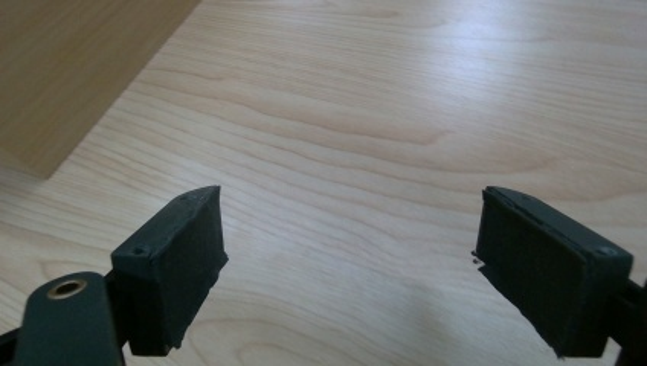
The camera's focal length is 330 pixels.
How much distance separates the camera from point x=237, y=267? 139 mm
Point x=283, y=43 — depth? 217 mm
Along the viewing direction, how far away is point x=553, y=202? 149 mm
